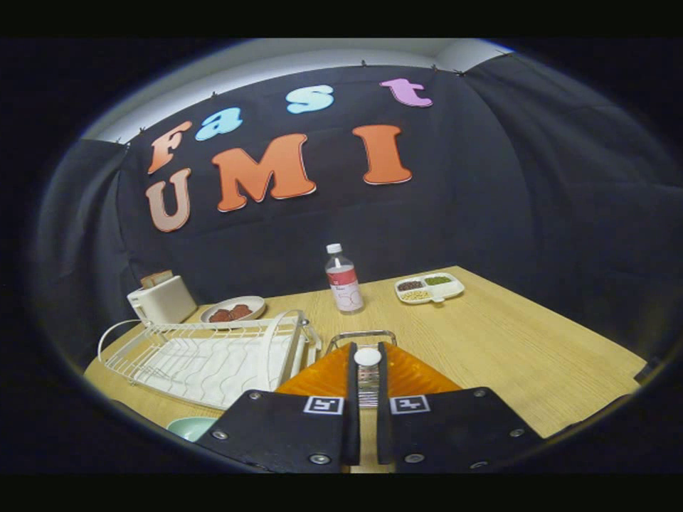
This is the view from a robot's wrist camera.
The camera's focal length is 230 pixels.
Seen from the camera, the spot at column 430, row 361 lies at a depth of 0.293 meters.
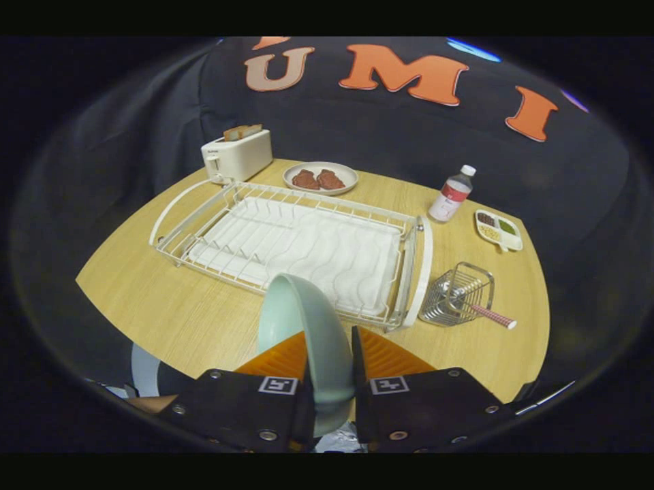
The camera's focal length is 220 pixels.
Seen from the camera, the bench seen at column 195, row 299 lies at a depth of 0.346 meters.
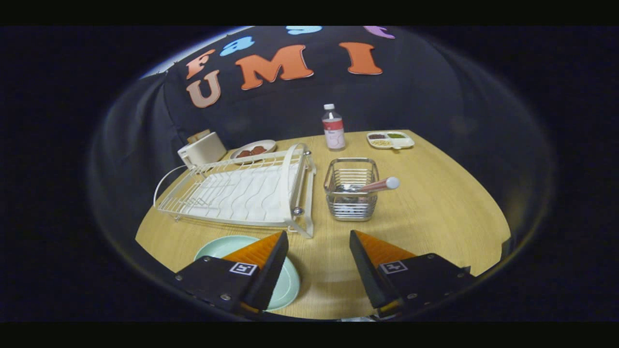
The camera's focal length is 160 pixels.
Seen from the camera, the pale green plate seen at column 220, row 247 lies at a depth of 0.252 meters.
